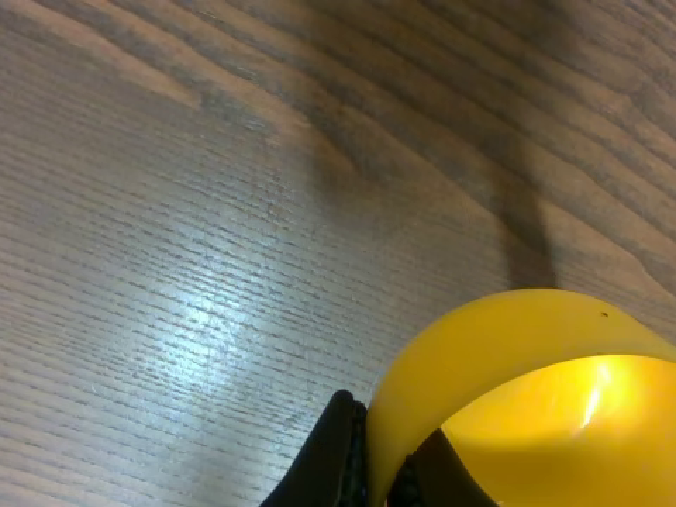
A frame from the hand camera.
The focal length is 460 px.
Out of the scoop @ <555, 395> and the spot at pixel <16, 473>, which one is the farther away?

the spot at pixel <16, 473>

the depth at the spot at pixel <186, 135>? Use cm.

16.8 cm

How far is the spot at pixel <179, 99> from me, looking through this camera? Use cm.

16.5 cm

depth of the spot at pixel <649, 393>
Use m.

0.099 m

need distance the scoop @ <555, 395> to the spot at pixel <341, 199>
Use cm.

10.4 cm

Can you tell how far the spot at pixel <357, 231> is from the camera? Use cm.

18.0 cm

